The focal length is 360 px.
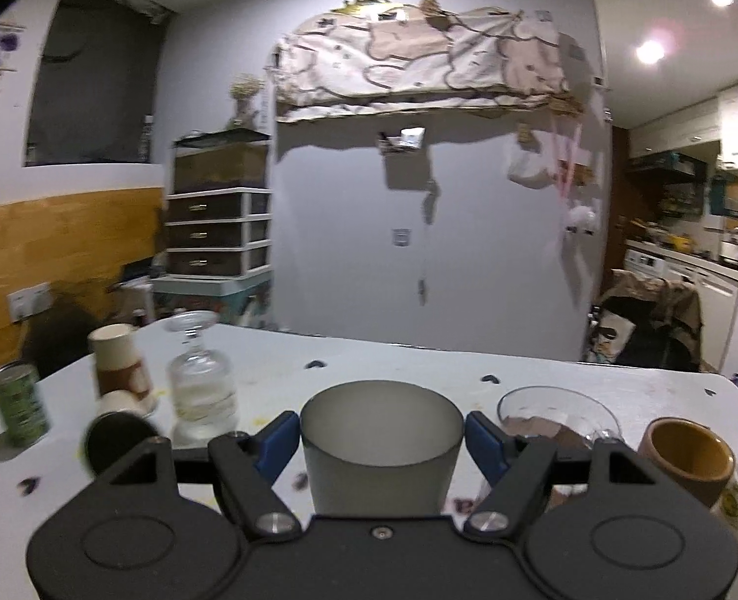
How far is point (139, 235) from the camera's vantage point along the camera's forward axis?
122.3 centimetres

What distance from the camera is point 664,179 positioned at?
220.8cm

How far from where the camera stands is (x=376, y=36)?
98.2 centimetres

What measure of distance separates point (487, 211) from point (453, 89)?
401 millimetres

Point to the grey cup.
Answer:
[381, 443]

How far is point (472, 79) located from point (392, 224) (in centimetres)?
54.0

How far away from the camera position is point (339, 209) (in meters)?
1.179

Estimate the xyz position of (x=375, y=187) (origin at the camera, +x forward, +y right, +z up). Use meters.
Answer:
(1.133, 0.019, 0.363)

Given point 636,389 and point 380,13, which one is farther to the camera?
point 380,13

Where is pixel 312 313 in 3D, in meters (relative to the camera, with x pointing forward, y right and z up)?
(1.276, -0.199, -0.048)

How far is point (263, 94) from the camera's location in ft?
3.704

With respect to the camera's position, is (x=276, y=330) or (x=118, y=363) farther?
(x=276, y=330)

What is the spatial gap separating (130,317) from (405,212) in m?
0.970

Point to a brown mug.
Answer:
(689, 456)

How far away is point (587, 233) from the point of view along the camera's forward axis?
964 millimetres

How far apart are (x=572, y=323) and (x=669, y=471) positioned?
1066mm

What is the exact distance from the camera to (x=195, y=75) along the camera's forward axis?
3.860 feet

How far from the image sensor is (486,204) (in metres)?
1.060

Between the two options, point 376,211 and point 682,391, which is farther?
point 376,211

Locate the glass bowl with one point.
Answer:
(554, 414)
